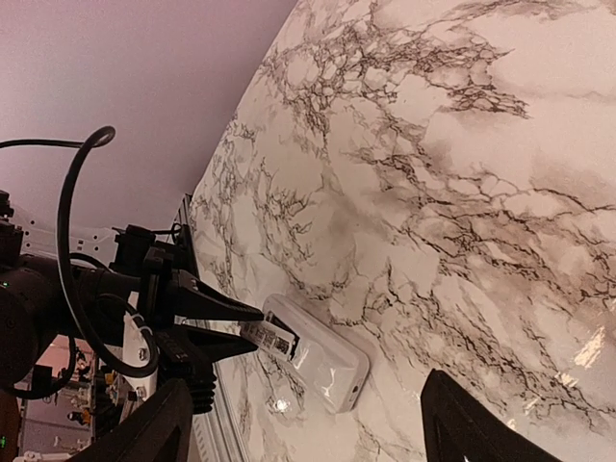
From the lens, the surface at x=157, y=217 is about 76 centimetres away.
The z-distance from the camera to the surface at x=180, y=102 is 63 centimetres.
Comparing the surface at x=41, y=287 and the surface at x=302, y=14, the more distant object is the surface at x=302, y=14.
